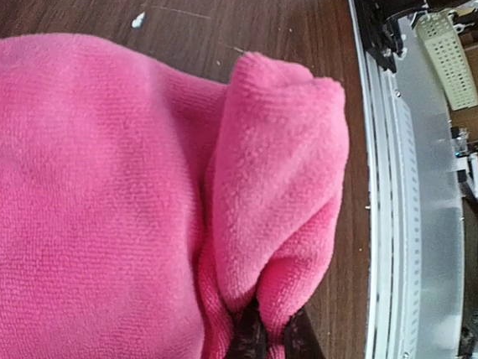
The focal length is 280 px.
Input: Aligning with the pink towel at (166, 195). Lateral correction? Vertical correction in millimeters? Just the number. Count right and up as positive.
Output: (-29, 50)
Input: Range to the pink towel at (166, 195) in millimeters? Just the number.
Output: 71
